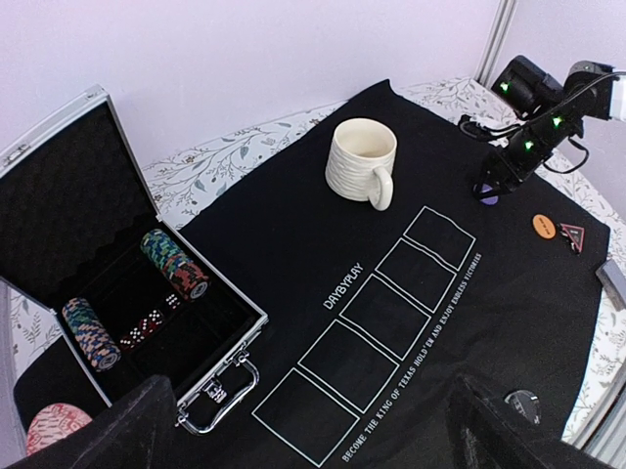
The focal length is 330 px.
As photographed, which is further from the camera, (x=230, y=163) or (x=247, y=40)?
(x=230, y=163)

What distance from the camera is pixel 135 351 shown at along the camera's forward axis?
33.5cm

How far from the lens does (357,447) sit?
0.983 feet

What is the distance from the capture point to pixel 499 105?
0.689 metres

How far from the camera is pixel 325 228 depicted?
1.506 feet

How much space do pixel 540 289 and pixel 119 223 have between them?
1.957 feet

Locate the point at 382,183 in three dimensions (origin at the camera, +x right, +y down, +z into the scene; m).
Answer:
(0.094, -0.061, 0.423)

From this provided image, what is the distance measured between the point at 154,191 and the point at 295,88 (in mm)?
306

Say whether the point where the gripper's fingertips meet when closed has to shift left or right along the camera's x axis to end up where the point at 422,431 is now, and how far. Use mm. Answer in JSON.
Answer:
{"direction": "right", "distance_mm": 123}

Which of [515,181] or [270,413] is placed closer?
[270,413]

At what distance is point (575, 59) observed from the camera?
1.679ft

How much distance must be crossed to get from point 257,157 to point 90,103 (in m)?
0.317

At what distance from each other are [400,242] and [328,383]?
215 millimetres

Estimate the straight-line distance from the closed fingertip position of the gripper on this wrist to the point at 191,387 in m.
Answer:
0.265

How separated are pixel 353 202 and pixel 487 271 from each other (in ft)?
0.728

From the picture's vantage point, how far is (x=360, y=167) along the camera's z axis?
435mm

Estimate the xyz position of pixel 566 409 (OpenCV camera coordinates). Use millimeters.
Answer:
(341, 239, 307)

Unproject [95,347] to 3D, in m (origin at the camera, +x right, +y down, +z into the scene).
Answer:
(-0.240, 0.131, 0.304)

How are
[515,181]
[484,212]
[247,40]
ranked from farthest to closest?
[484,212]
[247,40]
[515,181]

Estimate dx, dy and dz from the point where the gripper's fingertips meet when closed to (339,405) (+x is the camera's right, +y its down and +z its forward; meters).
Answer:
(0.032, 0.138, 0.233)

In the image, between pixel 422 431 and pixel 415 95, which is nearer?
pixel 422 431

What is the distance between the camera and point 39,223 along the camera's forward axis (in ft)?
0.881

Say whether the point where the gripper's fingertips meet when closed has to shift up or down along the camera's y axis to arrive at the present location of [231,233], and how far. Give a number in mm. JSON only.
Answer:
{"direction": "up", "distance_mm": 48}

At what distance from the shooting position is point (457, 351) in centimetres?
36.3

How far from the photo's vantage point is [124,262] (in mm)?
385

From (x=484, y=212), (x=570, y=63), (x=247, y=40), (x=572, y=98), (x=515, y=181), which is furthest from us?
(x=570, y=63)

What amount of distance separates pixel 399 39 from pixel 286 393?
2.119 feet
